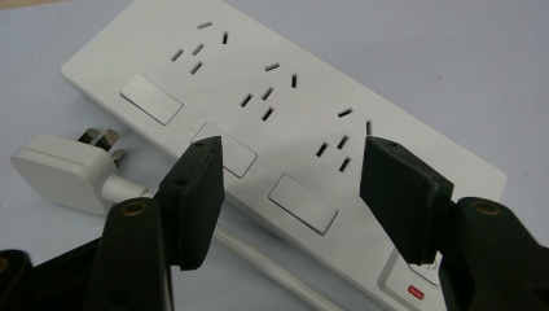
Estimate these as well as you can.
Operator: Would you say the power strip at <285, 122> lies more than 0.3 m from where the camera is?
[A] Yes
[B] No
Robot: [B] No
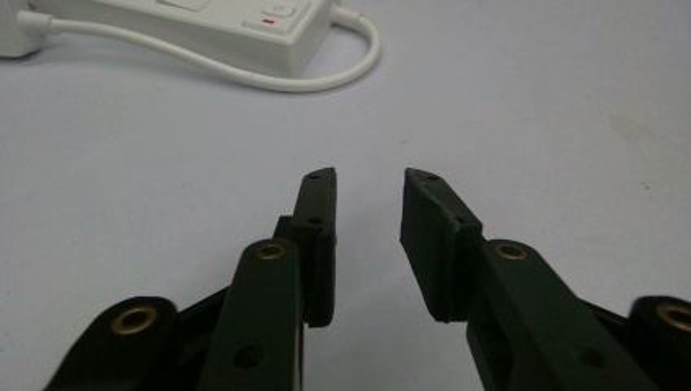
Operator: Would you say the strip at <202, 20> lies more than 0.4 m from where the camera is?
[A] Yes
[B] No
Robot: [B] No
